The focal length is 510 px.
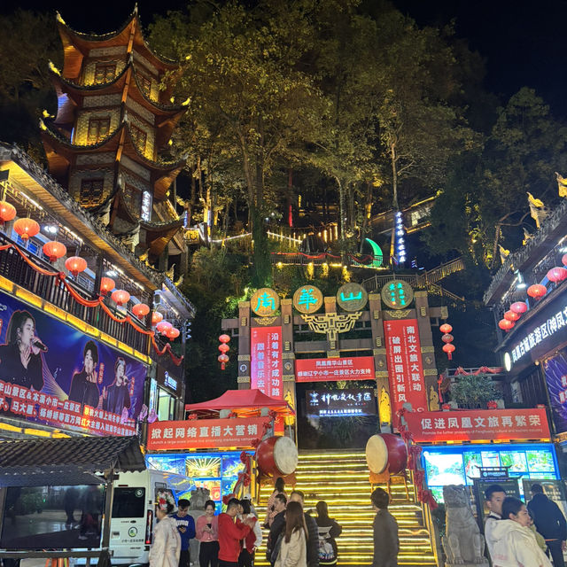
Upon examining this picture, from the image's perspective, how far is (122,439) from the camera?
615cm

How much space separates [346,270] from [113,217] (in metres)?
10.3

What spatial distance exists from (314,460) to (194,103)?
51.6 ft

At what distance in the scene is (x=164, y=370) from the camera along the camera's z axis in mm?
16406

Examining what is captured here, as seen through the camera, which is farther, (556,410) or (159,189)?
(159,189)

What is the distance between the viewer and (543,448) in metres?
11.6

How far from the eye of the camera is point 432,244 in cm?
2439

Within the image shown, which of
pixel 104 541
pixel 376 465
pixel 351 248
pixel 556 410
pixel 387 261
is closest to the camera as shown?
pixel 104 541

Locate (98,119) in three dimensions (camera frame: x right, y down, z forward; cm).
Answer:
(-719, -639, 1981)

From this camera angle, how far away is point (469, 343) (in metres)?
23.0

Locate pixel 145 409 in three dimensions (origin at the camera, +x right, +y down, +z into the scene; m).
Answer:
(-3.90, 3.57, 14.41)

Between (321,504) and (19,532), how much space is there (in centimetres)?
334

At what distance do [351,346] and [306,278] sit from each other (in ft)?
22.7

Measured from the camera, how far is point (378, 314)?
52.2 ft

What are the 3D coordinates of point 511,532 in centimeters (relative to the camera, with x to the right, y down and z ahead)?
(166, 181, 371)

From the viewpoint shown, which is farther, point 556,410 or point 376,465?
point 556,410

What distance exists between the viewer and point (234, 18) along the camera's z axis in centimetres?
2084

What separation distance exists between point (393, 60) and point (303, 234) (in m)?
11.6

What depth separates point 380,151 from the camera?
1102 inches

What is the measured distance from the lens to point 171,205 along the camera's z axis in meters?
24.3

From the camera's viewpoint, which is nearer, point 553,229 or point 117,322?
point 553,229

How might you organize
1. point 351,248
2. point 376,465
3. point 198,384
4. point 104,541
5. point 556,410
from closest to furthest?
point 104,541, point 376,465, point 556,410, point 198,384, point 351,248

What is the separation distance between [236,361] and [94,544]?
1434 cm
